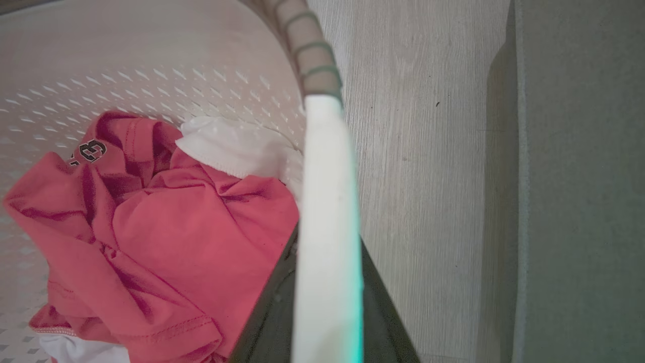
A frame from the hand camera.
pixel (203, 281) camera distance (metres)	0.159
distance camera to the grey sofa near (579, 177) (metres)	0.161
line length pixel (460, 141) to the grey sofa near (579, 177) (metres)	0.208
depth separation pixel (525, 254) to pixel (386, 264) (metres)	0.140
